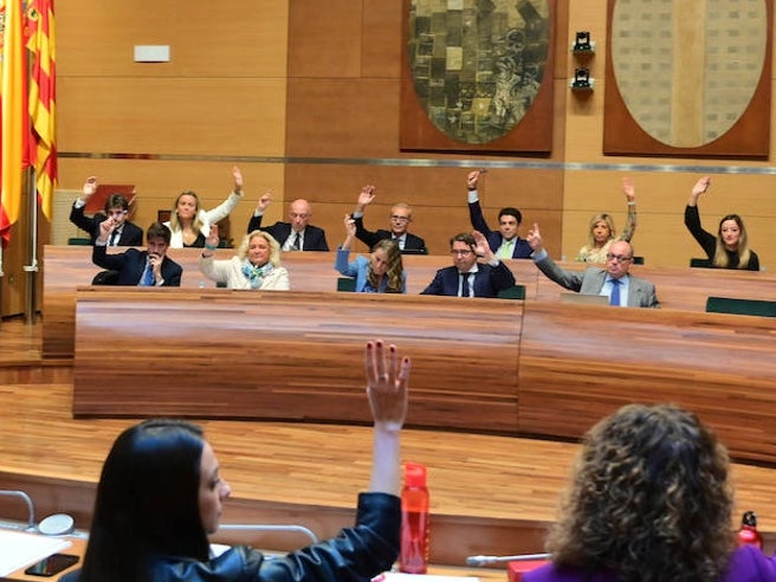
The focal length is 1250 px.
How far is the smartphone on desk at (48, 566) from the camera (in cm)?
327.5
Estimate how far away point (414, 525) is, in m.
3.354
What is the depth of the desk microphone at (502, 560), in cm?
348.2
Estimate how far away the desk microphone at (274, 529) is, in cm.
356.4
